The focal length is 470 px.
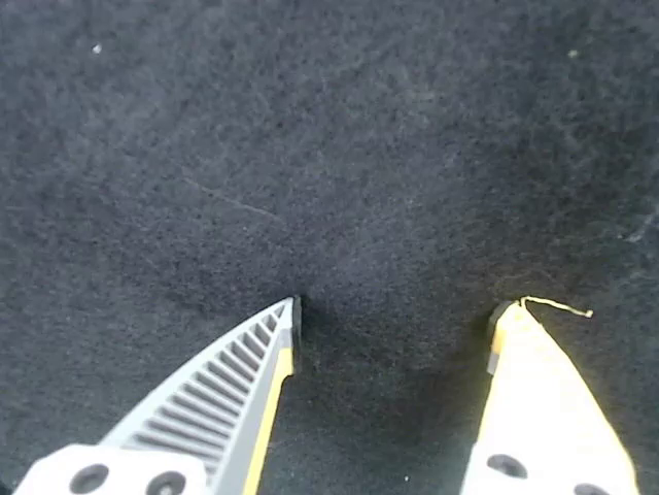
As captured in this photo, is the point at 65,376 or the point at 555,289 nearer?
the point at 555,289

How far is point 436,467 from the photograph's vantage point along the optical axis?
159mm

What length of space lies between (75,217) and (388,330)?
0.104 m

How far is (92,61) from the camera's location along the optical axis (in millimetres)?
126

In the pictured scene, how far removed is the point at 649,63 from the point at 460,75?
42mm

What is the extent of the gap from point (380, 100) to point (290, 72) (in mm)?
24

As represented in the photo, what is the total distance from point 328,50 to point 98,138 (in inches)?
2.86

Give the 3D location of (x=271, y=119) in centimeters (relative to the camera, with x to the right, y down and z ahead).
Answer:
(-1.3, -3.3, 12.7)

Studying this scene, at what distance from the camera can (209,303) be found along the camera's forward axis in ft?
0.494

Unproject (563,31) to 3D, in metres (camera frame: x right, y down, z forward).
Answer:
(0.056, -0.048, 0.107)

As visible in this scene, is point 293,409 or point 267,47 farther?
point 293,409

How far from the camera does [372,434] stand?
15.7cm

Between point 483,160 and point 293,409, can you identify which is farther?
point 293,409

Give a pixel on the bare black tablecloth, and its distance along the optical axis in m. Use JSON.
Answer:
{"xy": [330, 135], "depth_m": 0.124}

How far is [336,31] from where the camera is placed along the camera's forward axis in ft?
0.375

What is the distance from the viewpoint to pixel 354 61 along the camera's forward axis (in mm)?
117

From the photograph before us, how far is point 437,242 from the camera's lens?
128 mm

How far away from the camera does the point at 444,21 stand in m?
0.110
